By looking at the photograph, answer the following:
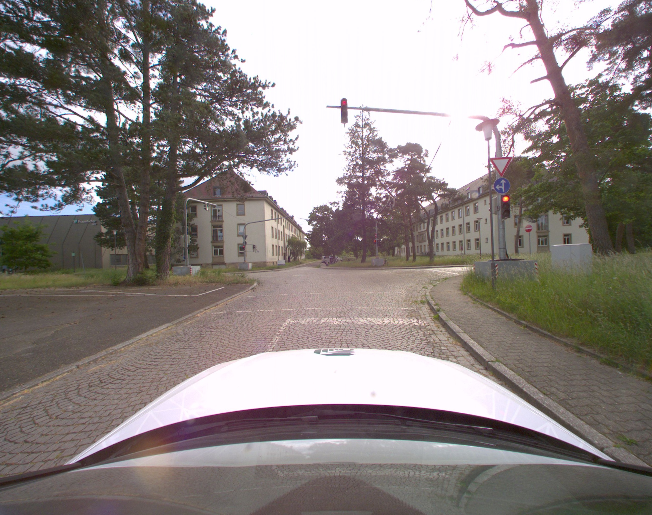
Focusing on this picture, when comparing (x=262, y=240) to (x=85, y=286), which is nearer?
(x=85, y=286)

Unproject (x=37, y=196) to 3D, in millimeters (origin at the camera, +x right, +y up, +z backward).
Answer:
(-10018, 2010, -8342)

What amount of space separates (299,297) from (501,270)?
716cm

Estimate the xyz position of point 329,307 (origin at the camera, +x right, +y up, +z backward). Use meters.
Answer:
(-0.03, -1.53, -7.37)

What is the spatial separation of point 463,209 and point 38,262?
70.1 metres

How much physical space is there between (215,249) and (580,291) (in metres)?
45.2

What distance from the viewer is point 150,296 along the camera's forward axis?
10188 millimetres

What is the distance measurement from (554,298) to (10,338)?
35.8 feet

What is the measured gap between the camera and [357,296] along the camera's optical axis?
362 inches

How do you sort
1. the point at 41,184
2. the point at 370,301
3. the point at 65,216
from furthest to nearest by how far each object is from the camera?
the point at 65,216 → the point at 41,184 → the point at 370,301

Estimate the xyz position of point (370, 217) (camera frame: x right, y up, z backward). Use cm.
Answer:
(597, 568, -3646)

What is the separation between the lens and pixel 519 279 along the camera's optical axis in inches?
241

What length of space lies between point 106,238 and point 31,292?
31.7m

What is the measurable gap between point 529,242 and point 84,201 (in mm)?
55159

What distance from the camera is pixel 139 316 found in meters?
6.84

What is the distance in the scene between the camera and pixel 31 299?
31.4ft

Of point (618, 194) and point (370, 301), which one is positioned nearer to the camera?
point (370, 301)

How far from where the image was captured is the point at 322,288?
11.5m

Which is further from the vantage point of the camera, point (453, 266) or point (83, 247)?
point (83, 247)

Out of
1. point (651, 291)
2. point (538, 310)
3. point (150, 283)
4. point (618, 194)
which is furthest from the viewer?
point (618, 194)

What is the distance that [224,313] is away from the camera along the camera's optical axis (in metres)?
7.18

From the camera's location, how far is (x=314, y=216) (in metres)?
50.7

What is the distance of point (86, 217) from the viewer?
4224 centimetres
